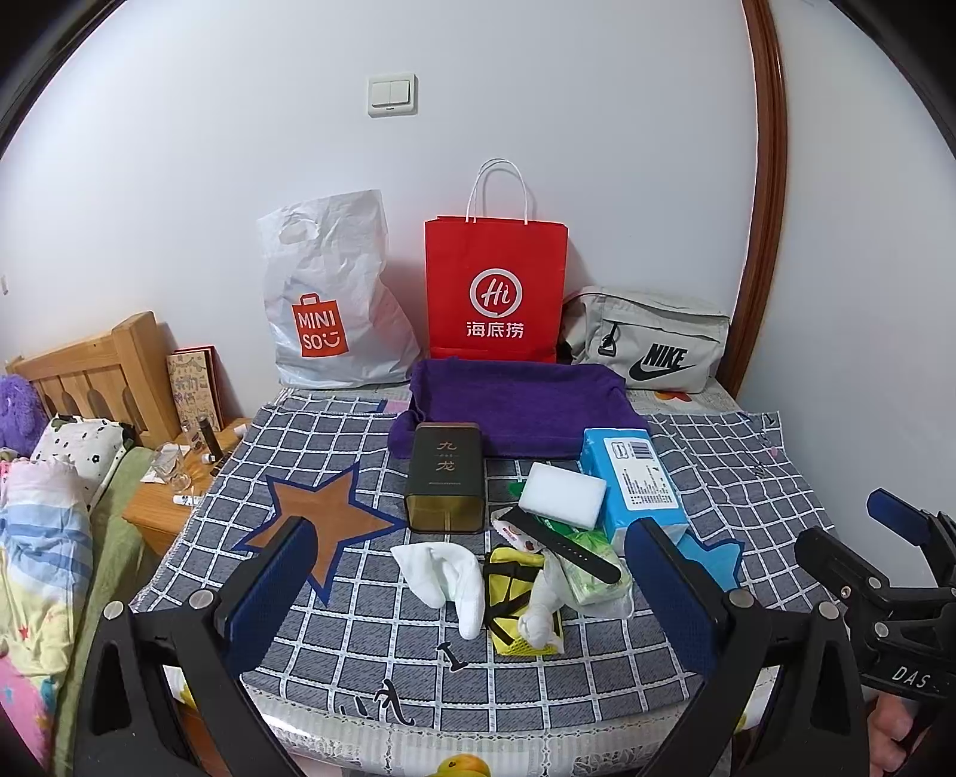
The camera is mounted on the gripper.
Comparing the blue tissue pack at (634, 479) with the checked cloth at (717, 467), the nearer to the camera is the blue tissue pack.
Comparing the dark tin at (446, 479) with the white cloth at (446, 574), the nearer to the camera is the white cloth.
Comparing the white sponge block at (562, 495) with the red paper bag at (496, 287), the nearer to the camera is the white sponge block.
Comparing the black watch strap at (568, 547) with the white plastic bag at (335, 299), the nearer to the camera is the black watch strap.
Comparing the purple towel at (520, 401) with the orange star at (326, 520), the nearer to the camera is the orange star.
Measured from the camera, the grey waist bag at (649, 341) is 60.1 centimetres away.
